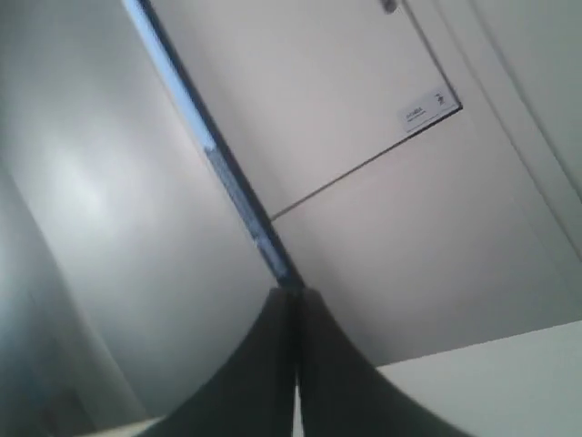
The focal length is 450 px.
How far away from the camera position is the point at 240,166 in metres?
1.564

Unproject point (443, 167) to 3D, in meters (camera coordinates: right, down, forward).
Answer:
(0.401, -0.086, 1.178)

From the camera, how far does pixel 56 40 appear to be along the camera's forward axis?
1.905 m

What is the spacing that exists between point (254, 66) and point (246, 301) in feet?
2.911

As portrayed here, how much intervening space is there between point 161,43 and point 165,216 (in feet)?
2.255

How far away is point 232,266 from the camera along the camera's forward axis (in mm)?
1736

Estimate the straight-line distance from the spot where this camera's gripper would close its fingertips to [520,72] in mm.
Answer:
1078

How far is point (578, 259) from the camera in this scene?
106.1cm

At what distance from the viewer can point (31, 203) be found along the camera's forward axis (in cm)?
249.5

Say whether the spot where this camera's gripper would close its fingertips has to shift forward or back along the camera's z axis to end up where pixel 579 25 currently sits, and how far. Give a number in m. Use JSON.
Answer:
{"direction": "forward", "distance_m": 0.807}

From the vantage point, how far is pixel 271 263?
1.624 metres

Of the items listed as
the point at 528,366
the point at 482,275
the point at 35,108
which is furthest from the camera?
the point at 35,108

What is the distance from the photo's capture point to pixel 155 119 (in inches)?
67.63

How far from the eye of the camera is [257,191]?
1.555 metres

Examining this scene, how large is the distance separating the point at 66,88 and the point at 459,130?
65.62 inches

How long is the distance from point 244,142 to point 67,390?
99.01 inches

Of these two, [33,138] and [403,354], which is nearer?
[403,354]

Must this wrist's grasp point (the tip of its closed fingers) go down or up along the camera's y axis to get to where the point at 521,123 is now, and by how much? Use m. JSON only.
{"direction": "up", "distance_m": 0.209}

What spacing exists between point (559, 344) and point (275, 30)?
105.9 cm

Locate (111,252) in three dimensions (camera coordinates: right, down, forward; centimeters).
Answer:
(-87.1, 25.8, 219.9)

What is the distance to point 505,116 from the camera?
1055 mm

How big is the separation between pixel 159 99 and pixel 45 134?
88.2 cm

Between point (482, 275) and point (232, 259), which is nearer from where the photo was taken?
point (482, 275)

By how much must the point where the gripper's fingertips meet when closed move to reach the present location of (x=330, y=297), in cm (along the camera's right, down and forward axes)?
(13.8, 30.1, 141.9)

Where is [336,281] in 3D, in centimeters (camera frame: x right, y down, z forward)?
(15.7, 27.4, 150.0)

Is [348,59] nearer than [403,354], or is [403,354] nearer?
[348,59]

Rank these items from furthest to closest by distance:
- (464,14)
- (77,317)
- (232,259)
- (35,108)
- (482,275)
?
(77,317)
(35,108)
(232,259)
(482,275)
(464,14)
